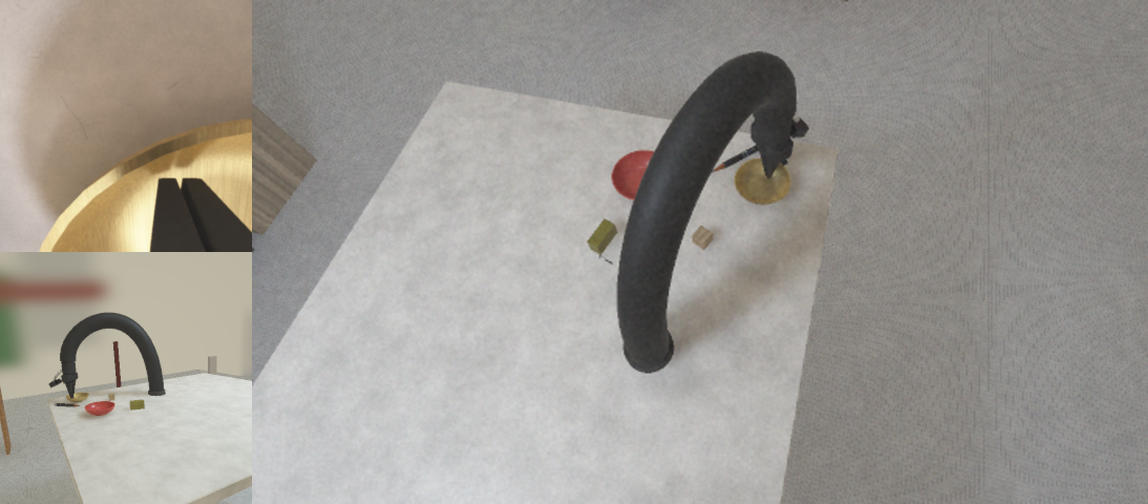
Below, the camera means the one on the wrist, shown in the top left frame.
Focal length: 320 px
point (70, 187)/point (100, 17) closer to camera: point (100, 17)
point (15, 208)/point (19, 70) closer to camera: point (19, 70)
viewer distance to point (231, 83) (m): 0.098
estimated depth of point (107, 117) (m): 0.099
dist point (107, 117) to point (231, 83) (m): 0.039
range to point (104, 0) (m): 0.083
d(point (15, 208), point (70, 187)) (m): 0.022
